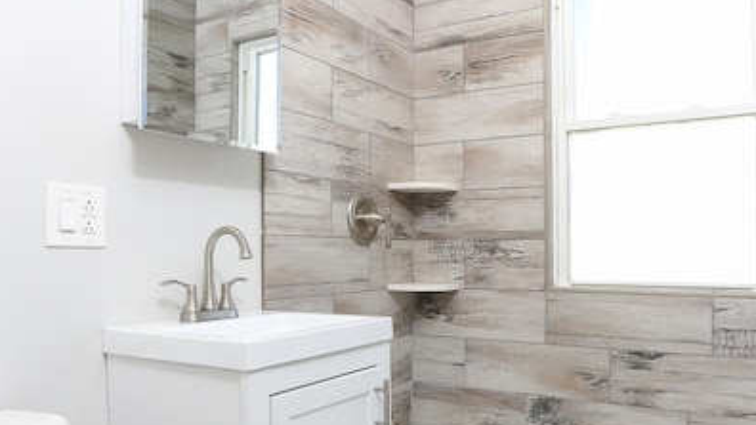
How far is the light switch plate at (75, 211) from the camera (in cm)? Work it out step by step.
Edges: (75, 183), (75, 248)
Real size ≈ 13.6 cm
Size in pixels = 248 - 183 = 65 px
Focal length ≈ 620 px
Distance from the camera = focal length · real size / size in pixels = 620 · 13.6 / 65 = 129.7 cm
